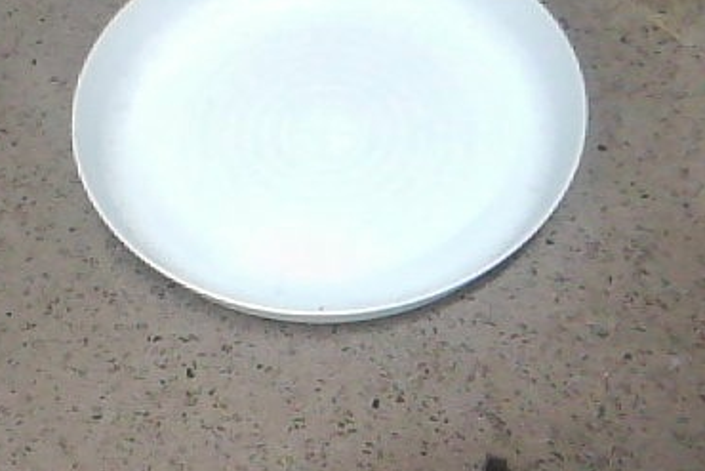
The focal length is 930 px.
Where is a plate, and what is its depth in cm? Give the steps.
Pixel: (328, 121)
Opposite edges: (73, 123), (585, 123)
Apparent size = 585 - 73 = 512 px
Actual size ≈ 18.3 cm
Depth = focal length * actual size / apparent size = 930 * 18.3 / 512 = 33.2 cm
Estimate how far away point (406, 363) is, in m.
0.305
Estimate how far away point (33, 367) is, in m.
0.313
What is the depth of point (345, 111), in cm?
35.7
